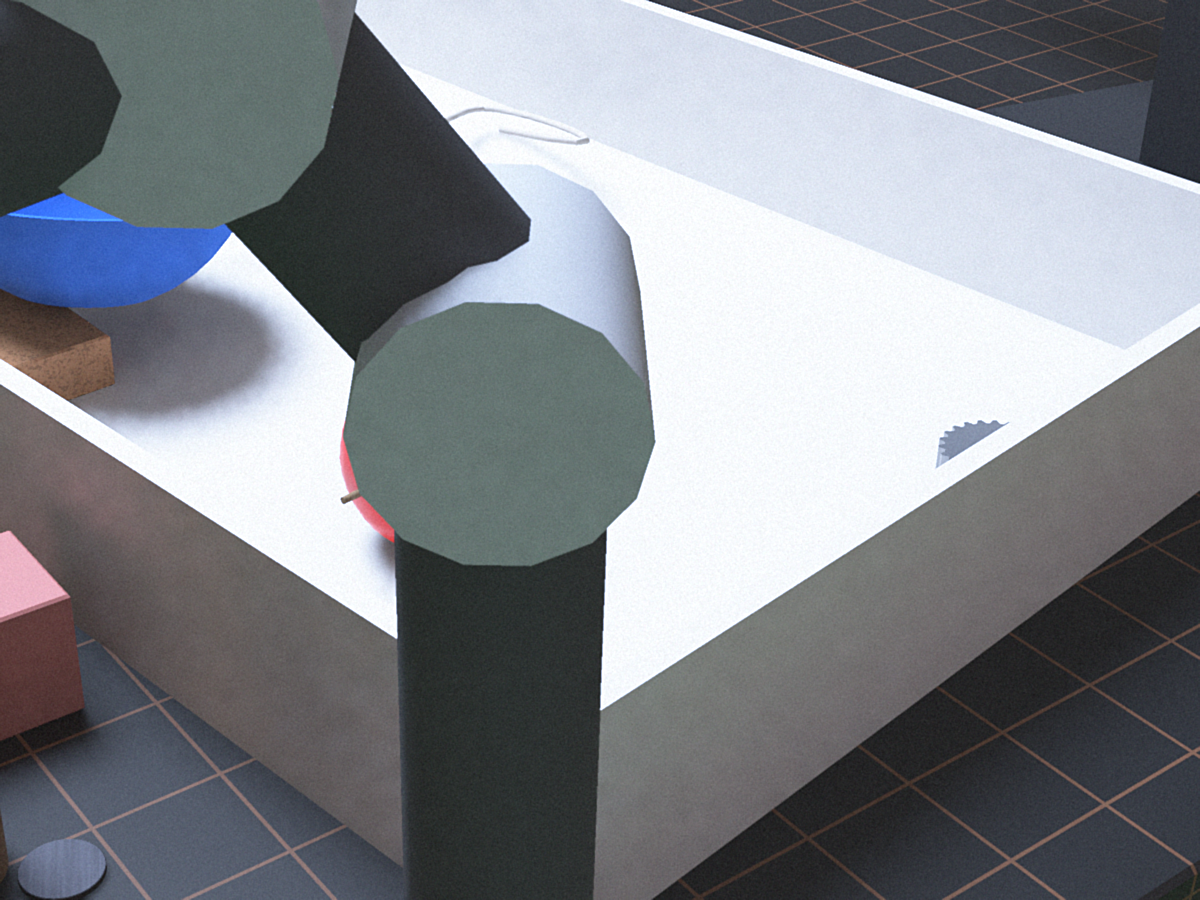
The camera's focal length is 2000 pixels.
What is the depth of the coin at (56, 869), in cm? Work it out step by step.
Actual size ~ 2.3 cm
Opposite edges: (18, 869), (106, 869)
Size in the image = 106 - 18 = 88 px
Distance from the camera = focal length * actual size / size in the image = 2000 * 2.3 / 88 = 52.3 cm
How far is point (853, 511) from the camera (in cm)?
67.6
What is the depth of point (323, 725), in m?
0.528
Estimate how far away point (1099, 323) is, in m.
0.786
